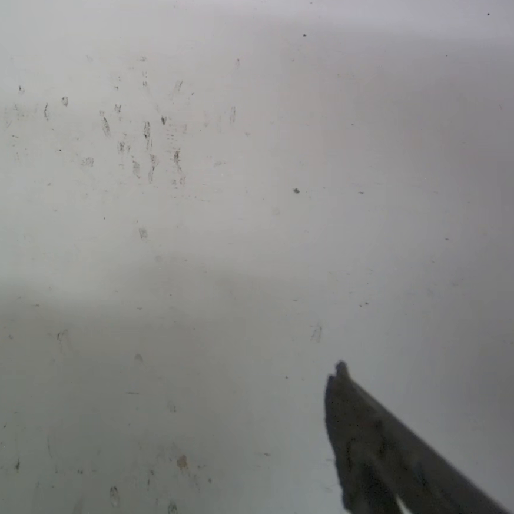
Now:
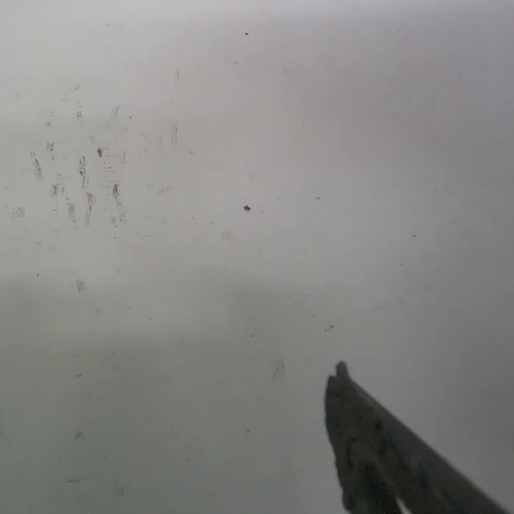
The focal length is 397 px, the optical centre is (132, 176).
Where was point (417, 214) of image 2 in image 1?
[451, 221]
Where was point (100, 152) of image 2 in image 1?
[164, 121]
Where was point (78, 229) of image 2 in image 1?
[141, 185]
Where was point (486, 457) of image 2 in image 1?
[495, 433]
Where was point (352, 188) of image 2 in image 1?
[394, 189]
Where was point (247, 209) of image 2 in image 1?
[296, 191]
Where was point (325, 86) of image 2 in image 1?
[374, 94]
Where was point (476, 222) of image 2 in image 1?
[504, 237]
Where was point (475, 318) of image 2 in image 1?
[496, 317]
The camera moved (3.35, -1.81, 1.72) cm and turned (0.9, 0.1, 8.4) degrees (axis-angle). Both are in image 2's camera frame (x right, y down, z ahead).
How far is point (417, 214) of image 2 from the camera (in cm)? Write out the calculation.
Same point in image 1: (451, 221)
Lens distortion: small
With the camera's turn undone = (451, 221) rotated by (-0.9, -0.1, -8.4) degrees = (454, 180)
Shift in x = 454 - 417 = 37 px
Pixels from centre = 454 - 132 = 322 px
Depth = (focal length · move right - pixels from centre · move ahead) / shift = (397 · 3.35 - 322 · 1.72) / 37 = (1329.95 - 553.84) / 37 = 776.11 / 37 = 21.0 cm
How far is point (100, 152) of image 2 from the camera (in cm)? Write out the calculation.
Same point in image 1: (164, 121)
Lens distortion: small
With the camera's turn undone = (164, 121) rotated by (-0.9, -0.1, -8.4) degrees = (155, 123)
Shift in x = 155 - 100 = 55 px
Pixels from centre = 155 - 132 = 23 px
Depth = (focal length · move right - pixels from centre · move ahead) / shift = (397 · 3.35 - 23 · 1.72) / 55 = (1329.95 - 39.56) / 55 = 1290.39 / 55 = 23.5 cm
